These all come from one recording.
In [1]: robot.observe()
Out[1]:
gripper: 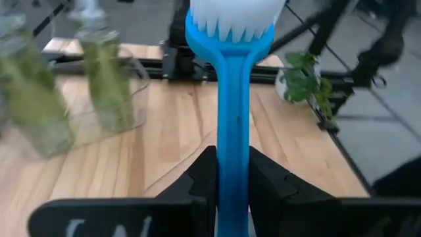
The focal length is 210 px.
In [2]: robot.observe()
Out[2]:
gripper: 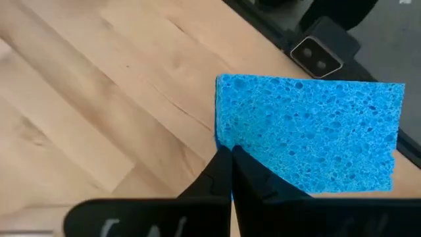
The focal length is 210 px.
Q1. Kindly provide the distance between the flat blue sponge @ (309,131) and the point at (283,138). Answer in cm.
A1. 1.5 centimetres

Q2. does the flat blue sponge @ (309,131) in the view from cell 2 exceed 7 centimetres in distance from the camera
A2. yes

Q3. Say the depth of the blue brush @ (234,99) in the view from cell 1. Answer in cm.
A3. 8.6 centimetres

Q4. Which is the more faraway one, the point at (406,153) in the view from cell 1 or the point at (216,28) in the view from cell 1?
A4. the point at (406,153) in the view from cell 1

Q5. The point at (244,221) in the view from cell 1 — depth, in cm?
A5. 8.6 centimetres

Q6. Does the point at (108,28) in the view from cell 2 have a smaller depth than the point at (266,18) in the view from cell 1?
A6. no

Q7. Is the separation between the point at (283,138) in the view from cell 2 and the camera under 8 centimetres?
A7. no

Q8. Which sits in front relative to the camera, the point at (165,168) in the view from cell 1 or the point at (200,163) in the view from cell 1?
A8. the point at (200,163) in the view from cell 1

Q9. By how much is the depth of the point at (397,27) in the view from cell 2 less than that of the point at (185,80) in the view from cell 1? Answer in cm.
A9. 35.6 centimetres

